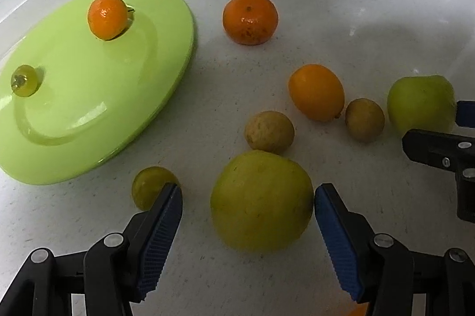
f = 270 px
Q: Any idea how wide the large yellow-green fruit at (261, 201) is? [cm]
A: 4.7 centimetres wide.
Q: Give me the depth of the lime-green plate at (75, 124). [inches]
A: Roughly 7.0 inches from the viewpoint.
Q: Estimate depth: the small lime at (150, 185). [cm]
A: 13.6 centimetres, roughly.
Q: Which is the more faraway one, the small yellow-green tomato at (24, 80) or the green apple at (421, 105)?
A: The small yellow-green tomato is farther.
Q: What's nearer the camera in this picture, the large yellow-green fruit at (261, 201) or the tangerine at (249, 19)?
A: The large yellow-green fruit is closer to the camera.
